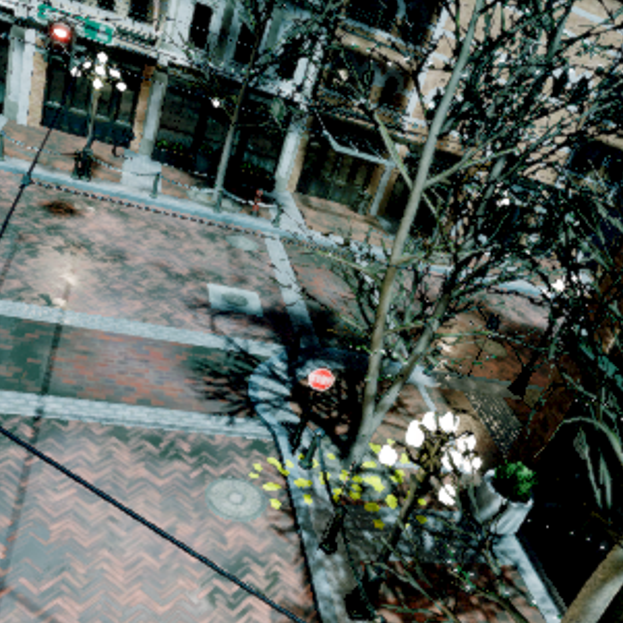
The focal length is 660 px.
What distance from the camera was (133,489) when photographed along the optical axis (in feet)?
35.5

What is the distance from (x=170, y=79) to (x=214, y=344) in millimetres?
13073

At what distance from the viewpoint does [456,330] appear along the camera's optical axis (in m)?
20.6

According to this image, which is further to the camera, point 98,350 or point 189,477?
point 98,350

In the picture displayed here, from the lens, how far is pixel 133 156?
25.1 m

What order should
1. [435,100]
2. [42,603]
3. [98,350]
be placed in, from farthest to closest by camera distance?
[435,100]
[98,350]
[42,603]

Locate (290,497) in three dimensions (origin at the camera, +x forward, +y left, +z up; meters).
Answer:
(11.52, 0.31, -3.30)

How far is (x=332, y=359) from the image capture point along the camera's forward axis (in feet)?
54.0

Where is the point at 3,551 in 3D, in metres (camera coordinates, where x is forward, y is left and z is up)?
(9.20, 4.06, -3.25)

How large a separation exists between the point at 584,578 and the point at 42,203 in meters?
16.6

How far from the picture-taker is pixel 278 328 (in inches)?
675

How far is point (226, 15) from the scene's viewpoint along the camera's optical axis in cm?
2387

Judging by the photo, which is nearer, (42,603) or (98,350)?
(42,603)

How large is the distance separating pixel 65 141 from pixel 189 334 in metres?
12.0

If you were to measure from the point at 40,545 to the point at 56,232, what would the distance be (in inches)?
414

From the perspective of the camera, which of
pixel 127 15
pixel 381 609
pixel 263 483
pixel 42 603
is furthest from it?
pixel 127 15

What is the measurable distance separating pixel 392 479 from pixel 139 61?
1797 cm

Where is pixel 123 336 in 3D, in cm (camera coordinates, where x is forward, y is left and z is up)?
(1470, 392, -60)

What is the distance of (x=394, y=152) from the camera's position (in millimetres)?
9634

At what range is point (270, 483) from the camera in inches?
465

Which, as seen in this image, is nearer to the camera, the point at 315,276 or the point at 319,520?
the point at 319,520

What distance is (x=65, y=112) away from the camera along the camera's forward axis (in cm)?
2475

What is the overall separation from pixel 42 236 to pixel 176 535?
402 inches
